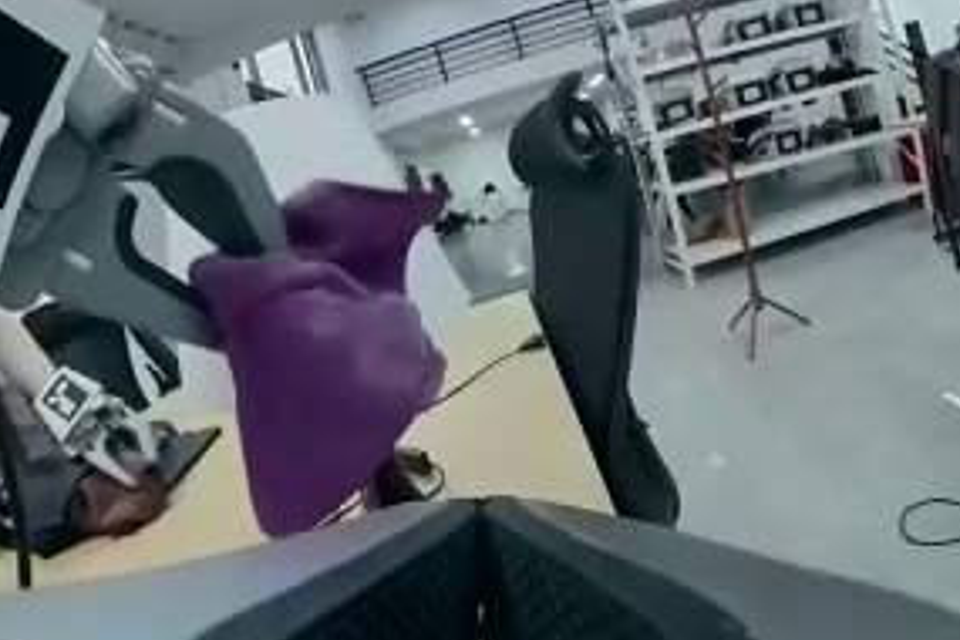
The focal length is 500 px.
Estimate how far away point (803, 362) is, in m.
1.838
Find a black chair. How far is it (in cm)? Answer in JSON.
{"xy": [591, 291], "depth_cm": 63.2}
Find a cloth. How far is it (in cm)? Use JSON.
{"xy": [314, 338], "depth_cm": 19.3}
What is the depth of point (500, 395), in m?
0.693
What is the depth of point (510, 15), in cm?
451.6
